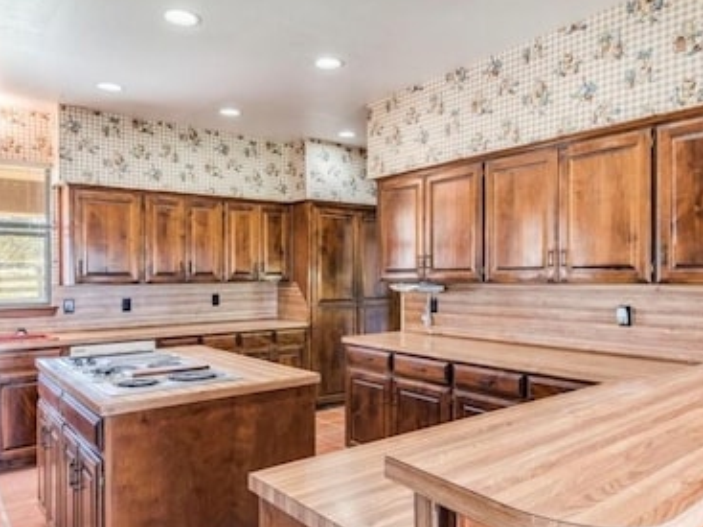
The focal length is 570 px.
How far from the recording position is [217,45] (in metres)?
3.33

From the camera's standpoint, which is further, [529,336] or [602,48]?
[529,336]

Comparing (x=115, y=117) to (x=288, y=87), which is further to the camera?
(x=115, y=117)

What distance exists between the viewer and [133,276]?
4.90 m

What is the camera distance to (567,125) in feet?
9.94

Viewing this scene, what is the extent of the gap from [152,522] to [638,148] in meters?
2.71

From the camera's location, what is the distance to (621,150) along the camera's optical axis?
2780 millimetres

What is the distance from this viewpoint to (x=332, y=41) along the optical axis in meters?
3.25

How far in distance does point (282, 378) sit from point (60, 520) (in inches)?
50.0

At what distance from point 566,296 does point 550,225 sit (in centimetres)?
52

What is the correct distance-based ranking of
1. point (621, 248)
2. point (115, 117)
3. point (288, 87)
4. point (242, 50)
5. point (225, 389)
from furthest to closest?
point (115, 117)
point (288, 87)
point (242, 50)
point (621, 248)
point (225, 389)

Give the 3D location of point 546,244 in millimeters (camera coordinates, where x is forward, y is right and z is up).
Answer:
(3123, 1102, 105)

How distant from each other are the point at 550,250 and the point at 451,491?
2524mm

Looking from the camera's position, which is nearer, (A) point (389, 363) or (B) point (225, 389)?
(B) point (225, 389)

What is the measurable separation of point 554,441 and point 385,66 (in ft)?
10.1

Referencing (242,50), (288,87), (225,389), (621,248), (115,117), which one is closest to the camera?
(225,389)

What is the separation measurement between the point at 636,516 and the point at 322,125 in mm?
4831

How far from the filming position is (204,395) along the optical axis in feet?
7.51

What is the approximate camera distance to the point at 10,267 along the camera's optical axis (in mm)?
4680

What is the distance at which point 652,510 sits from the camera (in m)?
0.71

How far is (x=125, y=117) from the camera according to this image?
4945 mm

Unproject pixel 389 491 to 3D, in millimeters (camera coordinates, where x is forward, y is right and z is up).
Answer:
(1217, 86, -496)

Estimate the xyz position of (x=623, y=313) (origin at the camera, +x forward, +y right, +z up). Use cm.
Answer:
(304, 150, -28)
